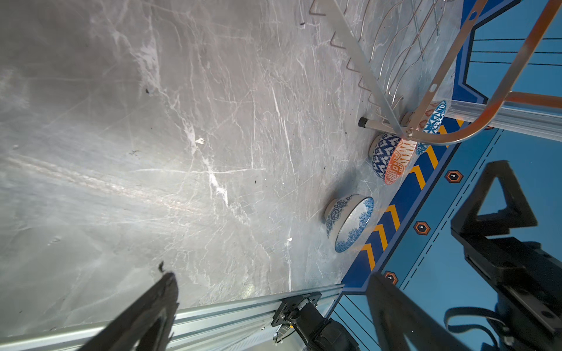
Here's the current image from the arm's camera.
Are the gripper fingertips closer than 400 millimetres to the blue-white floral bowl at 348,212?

Yes.

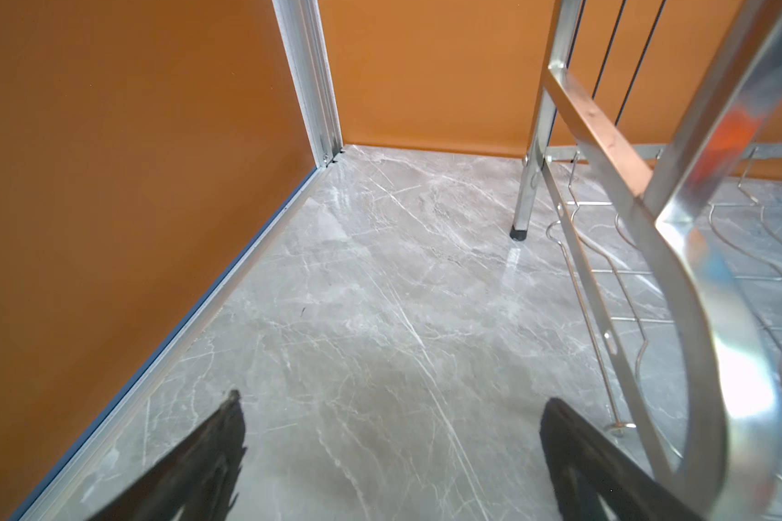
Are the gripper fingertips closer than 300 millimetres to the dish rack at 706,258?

Yes.

